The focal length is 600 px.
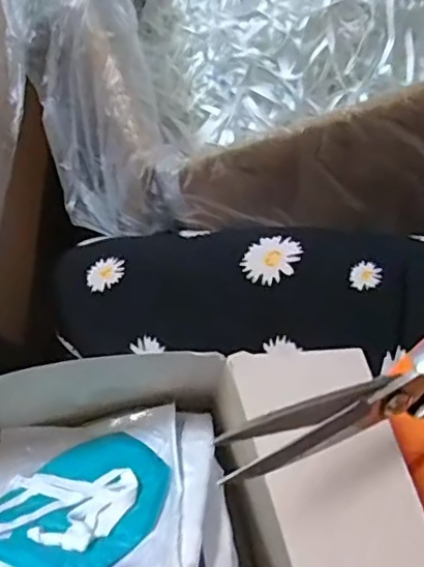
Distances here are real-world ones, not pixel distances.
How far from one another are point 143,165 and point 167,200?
0.032 m

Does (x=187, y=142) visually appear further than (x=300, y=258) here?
Yes

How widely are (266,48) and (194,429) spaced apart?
37.0cm

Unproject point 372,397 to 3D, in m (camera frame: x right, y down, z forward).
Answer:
(0.069, 0.049, 0.260)

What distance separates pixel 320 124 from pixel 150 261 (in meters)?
0.170

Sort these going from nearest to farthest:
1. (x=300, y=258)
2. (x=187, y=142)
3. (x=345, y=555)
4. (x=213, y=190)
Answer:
(x=345, y=555) < (x=300, y=258) < (x=213, y=190) < (x=187, y=142)

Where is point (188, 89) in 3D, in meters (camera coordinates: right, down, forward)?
(-0.026, -0.209, 0.657)

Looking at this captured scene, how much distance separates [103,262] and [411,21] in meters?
0.371

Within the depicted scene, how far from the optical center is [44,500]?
35.1 centimetres

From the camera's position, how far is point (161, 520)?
32.1 centimetres

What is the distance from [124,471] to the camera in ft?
1.184

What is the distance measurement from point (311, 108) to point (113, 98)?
208mm

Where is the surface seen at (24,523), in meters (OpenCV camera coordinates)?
(-0.105, 0.134, 0.332)

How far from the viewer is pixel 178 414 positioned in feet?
1.365

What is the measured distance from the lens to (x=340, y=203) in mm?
520

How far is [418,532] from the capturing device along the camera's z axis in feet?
0.962

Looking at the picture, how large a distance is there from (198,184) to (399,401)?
0.266 metres

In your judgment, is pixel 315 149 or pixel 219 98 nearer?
pixel 315 149

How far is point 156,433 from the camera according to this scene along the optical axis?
400 millimetres

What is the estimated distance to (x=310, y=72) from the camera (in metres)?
0.576

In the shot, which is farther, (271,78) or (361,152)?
(271,78)

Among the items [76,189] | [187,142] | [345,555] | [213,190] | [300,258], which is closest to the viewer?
[345,555]

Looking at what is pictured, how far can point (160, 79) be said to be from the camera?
2.152ft
